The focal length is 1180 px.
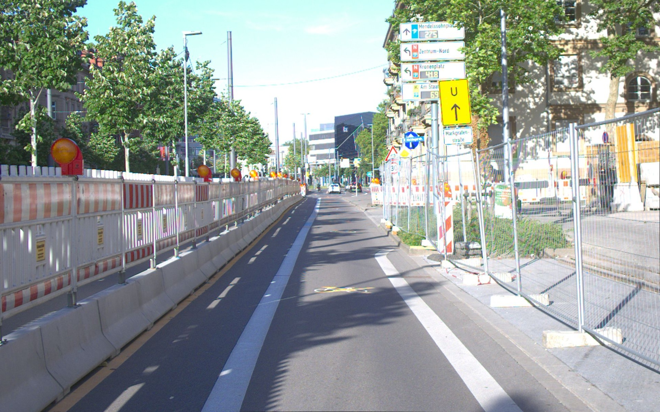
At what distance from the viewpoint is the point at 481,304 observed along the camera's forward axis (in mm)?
15556

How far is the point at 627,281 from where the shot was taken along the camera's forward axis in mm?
17048

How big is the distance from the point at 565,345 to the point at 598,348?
29 cm

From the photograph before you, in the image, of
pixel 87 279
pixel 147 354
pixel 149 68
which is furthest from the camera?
pixel 149 68

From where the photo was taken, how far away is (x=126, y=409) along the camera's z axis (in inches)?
319

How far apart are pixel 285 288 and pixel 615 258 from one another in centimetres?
601

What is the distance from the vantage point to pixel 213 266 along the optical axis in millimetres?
18829

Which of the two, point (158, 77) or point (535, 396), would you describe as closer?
point (535, 396)

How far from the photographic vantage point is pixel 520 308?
46.6 feet

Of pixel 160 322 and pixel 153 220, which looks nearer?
pixel 160 322

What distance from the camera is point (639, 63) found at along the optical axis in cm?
5835

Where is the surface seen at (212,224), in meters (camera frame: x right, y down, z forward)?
(-1.91, 0.37, 19.57)

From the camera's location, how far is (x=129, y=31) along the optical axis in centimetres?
3114

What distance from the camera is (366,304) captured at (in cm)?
1565

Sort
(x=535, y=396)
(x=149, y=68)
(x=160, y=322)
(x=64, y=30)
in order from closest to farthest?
(x=535, y=396), (x=160, y=322), (x=64, y=30), (x=149, y=68)

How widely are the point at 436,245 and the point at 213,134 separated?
26599 mm

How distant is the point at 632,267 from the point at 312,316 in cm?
690

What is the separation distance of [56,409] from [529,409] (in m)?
3.22

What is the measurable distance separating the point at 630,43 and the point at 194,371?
43889mm

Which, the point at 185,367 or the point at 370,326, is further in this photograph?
the point at 370,326

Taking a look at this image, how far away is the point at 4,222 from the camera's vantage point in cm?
730

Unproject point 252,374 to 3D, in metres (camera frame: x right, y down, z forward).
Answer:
(-0.62, 1.42, 9.69)

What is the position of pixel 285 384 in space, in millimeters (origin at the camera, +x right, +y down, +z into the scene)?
(-327, 1422, 9215)
